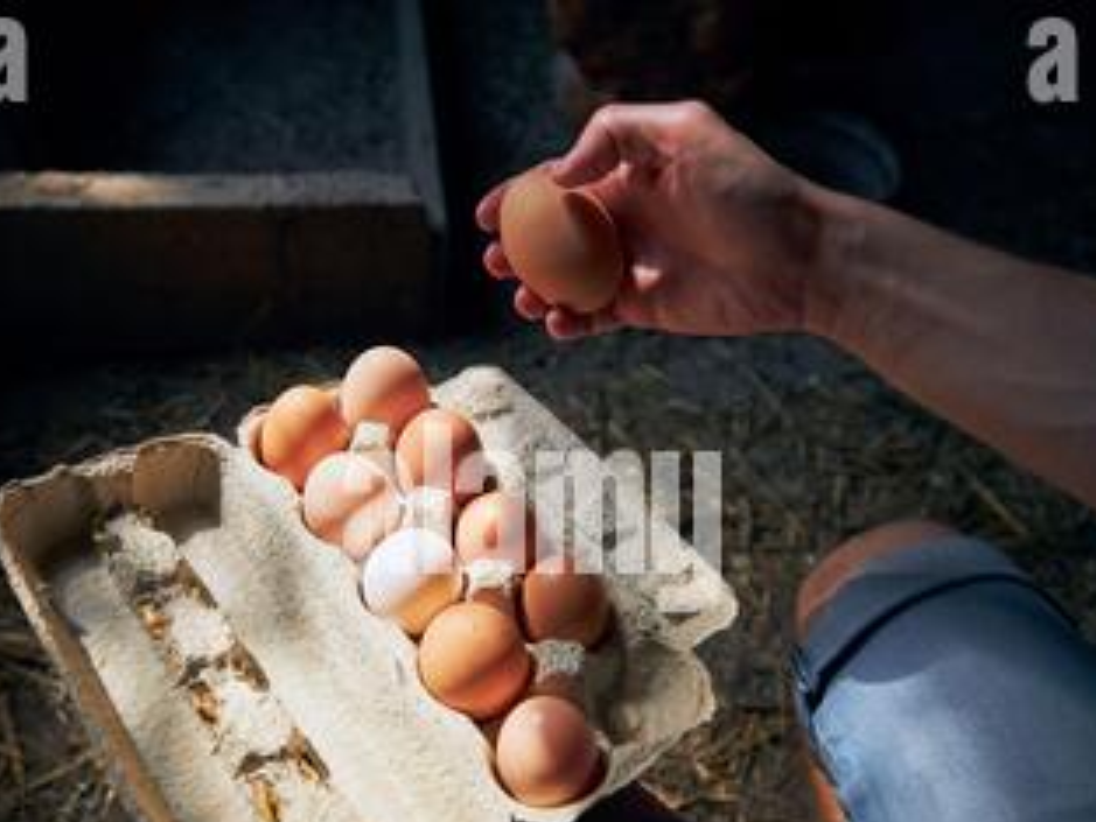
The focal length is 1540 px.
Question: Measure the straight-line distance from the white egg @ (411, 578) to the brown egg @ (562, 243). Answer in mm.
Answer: 160 mm.

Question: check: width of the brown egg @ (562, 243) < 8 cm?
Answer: Yes.

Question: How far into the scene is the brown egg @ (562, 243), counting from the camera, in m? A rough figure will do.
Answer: 0.64 m.

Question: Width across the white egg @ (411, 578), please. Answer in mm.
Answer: 37 mm.

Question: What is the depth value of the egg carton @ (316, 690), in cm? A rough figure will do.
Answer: 61 cm.

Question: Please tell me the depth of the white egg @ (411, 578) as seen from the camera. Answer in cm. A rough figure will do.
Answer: 59 cm.

